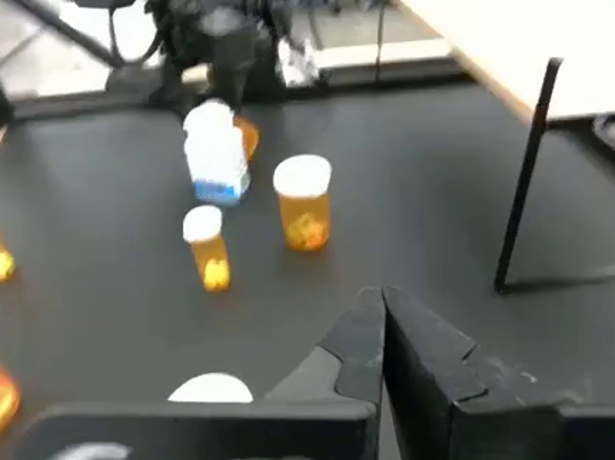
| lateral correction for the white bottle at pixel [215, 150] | Left. |
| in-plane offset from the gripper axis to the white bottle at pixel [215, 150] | 12 centimeters left; 3 centimeters down. |
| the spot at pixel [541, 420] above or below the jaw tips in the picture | Below. |
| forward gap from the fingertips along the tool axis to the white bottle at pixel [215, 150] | 33 centimeters. |
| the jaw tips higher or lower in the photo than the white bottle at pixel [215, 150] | Lower. |
